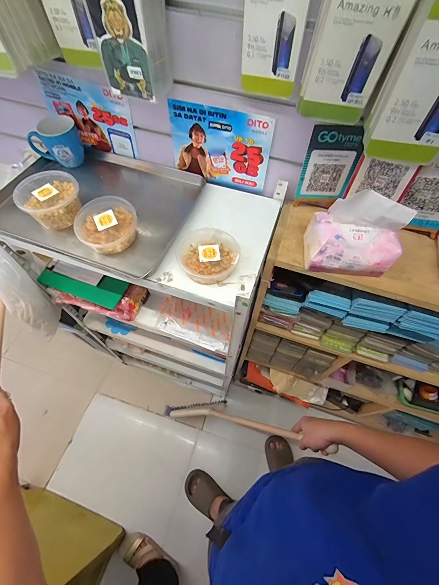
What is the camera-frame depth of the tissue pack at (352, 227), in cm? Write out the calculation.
Edges: (307, 225), (407, 224)
Physical span across the view: about 17.4 cm
Apparent span = sqrt((407 - 307)^2 + (225 - 224)^2) = 100 px
Focal length: about 270 px
Depth = focal length * physical span / apparent span = 270 * 17.4 / 100 = 47.0 cm
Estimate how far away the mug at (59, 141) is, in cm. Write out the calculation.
Edges: (27, 142), (82, 142)
Physical span across the view: about 13.1 cm
Apparent span = 82 - 27 = 55 px
Depth = focal length * physical span / apparent span = 270 * 13.1 / 55 = 64.3 cm
